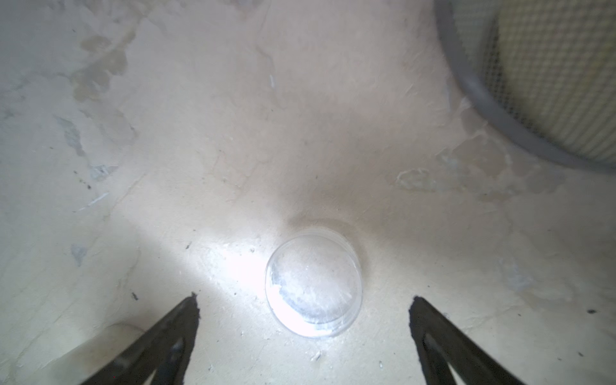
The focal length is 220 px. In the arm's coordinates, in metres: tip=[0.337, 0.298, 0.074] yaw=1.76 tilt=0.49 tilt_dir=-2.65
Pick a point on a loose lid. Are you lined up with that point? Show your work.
Loose lid: at (315, 284)
Where the gripper would land: (318, 268)
Gap right in the picture: about -0.002 m
Gap up in the picture: about -0.011 m
Picture right, in the arm's axes = (cos(yaw), sin(yaw)) = (cos(1.76), sin(1.76)) = (-0.188, 0.982)
Picture up, in the arm's axes = (-sin(yaw), cos(yaw)) = (-0.982, -0.188)
Move = gap right * picture right + gap up * picture up = -0.002 * (-0.188, 0.982) + (-0.011) * (-0.982, -0.188) = (0.011, 0.000) m
Goal = tip + move = (0.337, 0.298) + (0.011, 0.000) = (0.348, 0.298) m
Length of the move = sqrt(0.011^2 + 0.000^2) = 0.011 m
Lined up (within 0.02 m)? 0.011 < 0.02, so yes
